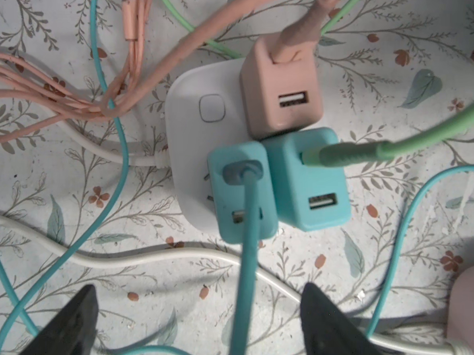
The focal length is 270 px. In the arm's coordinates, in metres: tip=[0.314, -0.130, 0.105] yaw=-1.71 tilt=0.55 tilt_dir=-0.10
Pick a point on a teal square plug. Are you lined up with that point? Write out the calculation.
Teal square plug: at (310, 189)
Going straight down, the gripper lands at: (198, 236)
Offset right in the image ≈ 0.048 m
Offset up in the image ≈ 0.036 m
Image right, in the arm's axes = (cos(yaw), sin(yaw)) = (cos(-1.71), sin(-1.71)) = (-0.139, -0.990)
Image up, in the arm's axes = (-sin(yaw), cos(yaw)) = (0.990, -0.139)
Move = offset right * image right + offset up * image up = 0.048 * (-0.139, -0.990) + 0.036 * (0.990, -0.139) = (0.029, -0.053) m
Goal = tip + move = (0.314, -0.130) + (0.029, -0.053) = (0.343, -0.183) m
Length of the move = sqrt(0.029^2 + (-0.053)^2) = 0.060 m
Lined up (within 0.02 m)? 0.060 >= 0.02, so no
